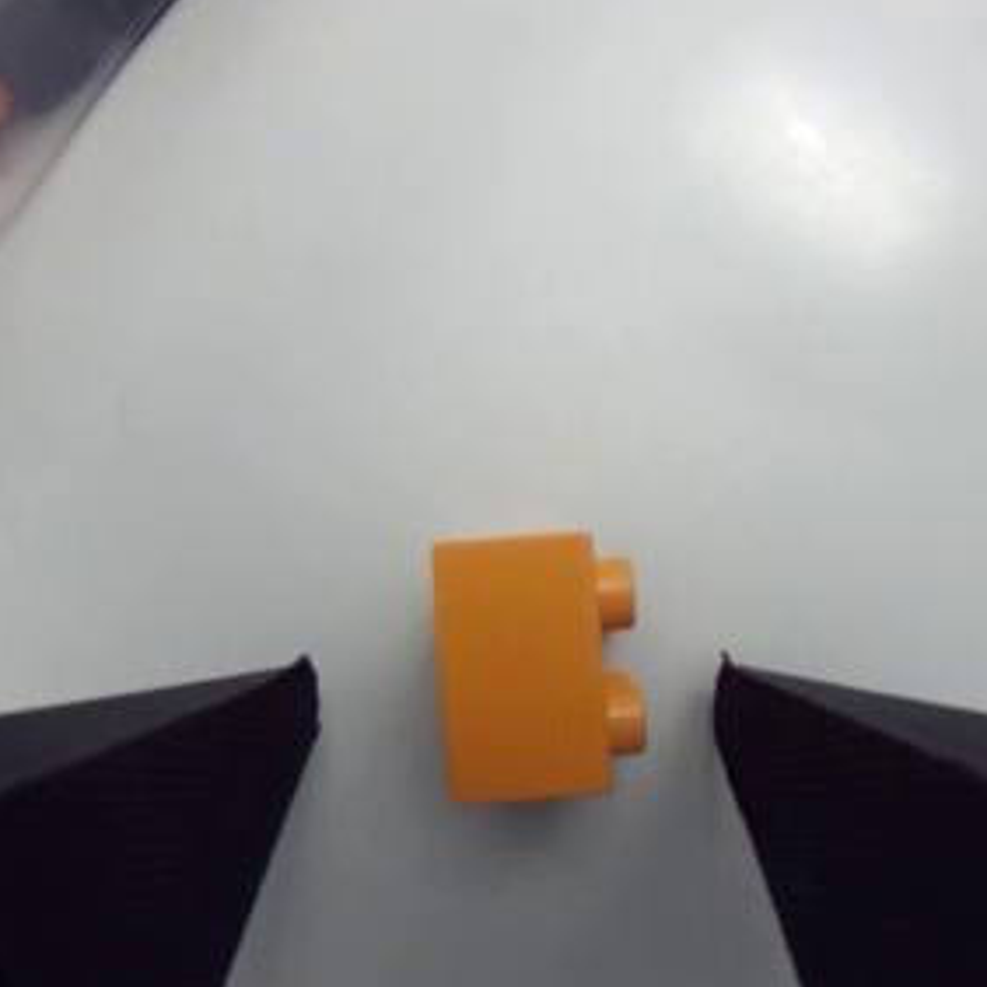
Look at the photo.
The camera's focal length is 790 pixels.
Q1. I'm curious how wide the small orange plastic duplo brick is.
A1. 1.9 centimetres.

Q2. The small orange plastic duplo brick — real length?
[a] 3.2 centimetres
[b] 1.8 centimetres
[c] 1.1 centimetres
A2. [a]

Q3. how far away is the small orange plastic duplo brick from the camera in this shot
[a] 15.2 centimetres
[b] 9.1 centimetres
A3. [b]

